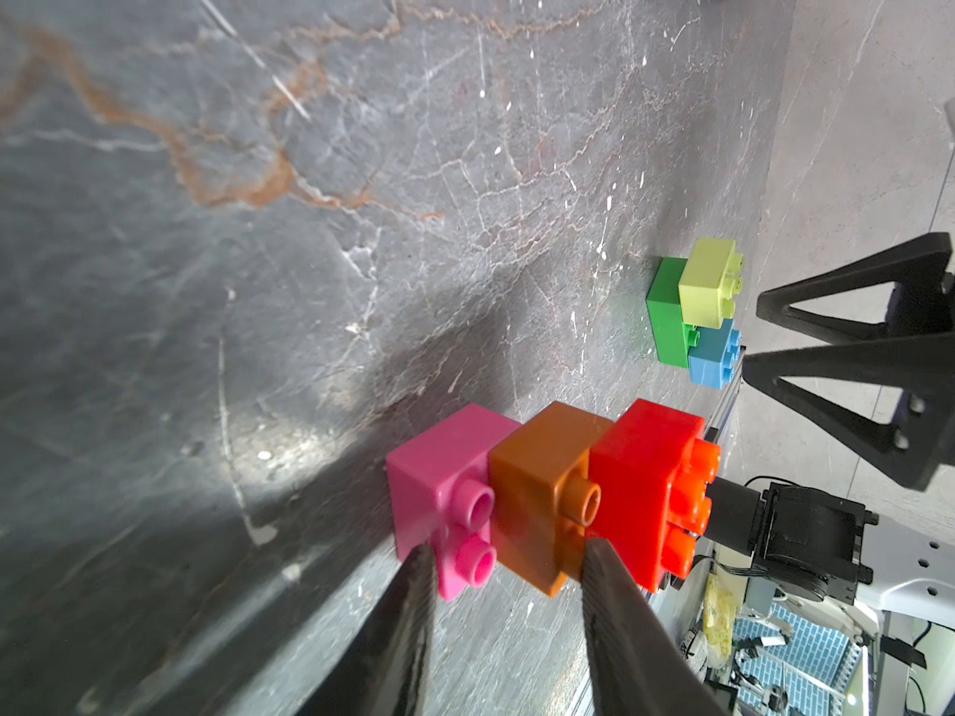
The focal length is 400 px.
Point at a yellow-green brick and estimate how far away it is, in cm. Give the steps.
Location: (709, 284)
Opposite edges: (679, 280), (741, 286)
Apparent span = sqrt((741 - 679)^2 + (286 - 280)^2) = 62 px
True span ≈ 3.3 cm
Distance from the camera = focal length * true span / apparent span = 400 * 3.3 / 62 = 21.3 cm
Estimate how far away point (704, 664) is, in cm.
73.0
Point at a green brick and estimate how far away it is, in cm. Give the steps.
Location: (674, 336)
Opposite edges: (662, 259), (679, 367)
Apparent span = sqrt((679 - 662)^2 + (367 - 259)^2) = 109 px
True span ≈ 6.8 cm
Distance from the camera = focal length * true span / apparent span = 400 * 6.8 / 109 = 25.0 cm
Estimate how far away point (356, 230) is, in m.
0.080
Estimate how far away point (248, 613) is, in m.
0.077
